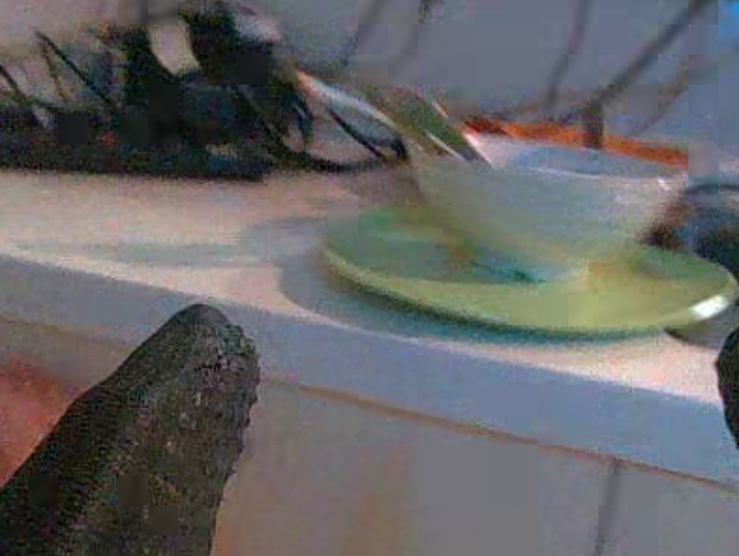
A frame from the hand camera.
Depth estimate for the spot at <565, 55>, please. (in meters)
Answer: approx. 0.775 m
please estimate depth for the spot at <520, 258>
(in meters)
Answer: approx. 0.421 m
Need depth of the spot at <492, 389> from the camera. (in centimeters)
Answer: approx. 34.0 cm
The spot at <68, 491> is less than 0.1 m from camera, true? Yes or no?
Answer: yes
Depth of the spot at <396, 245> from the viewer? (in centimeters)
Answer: approx. 46.7 cm
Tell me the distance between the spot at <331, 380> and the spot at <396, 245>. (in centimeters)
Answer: approx. 12.8 cm
